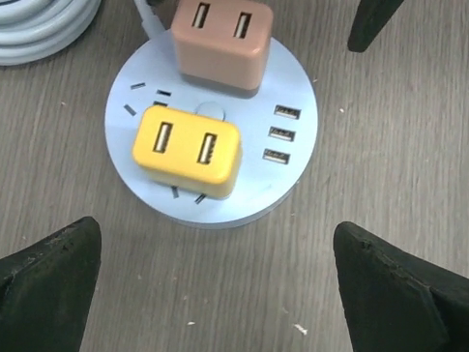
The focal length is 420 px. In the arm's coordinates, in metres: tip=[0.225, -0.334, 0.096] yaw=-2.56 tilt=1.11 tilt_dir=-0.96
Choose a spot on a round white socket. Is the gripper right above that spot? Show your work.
Round white socket: pixel (273, 117)
Going straight down, the gripper lands at: (227, 246)
Gap right in the picture ≈ 0.025 m
Gap up in the picture ≈ 0.061 m
Picture right, in the arm's axes = (cos(yaw), sin(yaw)) = (cos(-2.56), sin(-2.56)) = (-0.836, -0.549)
Picture up, in the arm's axes = (-sin(yaw), cos(yaw)) = (0.549, -0.836)
Move = gap right × picture right + gap up × picture up = 0.025 × (-0.836, -0.549) + 0.061 × (0.549, -0.836) = (0.013, -0.065) m
Goal = tip + move = (0.225, -0.334) + (0.013, -0.065) = (0.238, -0.399) m
Distance to move = √(0.013² + (-0.065)²) = 0.066 m
Lined up (within 0.02 m)? 0.066 ≥ 0.02, so no
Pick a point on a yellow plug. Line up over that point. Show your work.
Yellow plug: pixel (188, 144)
Going straight down, the gripper lands at: (227, 246)
Gap right in the picture ≈ -0.011 m
Gap up in the picture ≈ 0.034 m
Picture right, in the arm's axes = (cos(yaw), sin(yaw)) = (cos(-2.56), sin(-2.56)) = (-0.836, -0.549)
Picture up, in the arm's axes = (-sin(yaw), cos(yaw)) = (0.549, -0.836)
Move = gap right × picture right + gap up × picture up = -0.011 × (-0.836, -0.549) + 0.034 × (0.549, -0.836) = (0.028, -0.022) m
Goal = tip + move = (0.225, -0.334) + (0.028, -0.022) = (0.253, -0.356) m
Distance to move = √(0.028² + (-0.022)²) = 0.036 m
Lined up to begin with (within 0.02 m)? 0.036 ≥ 0.02, so no
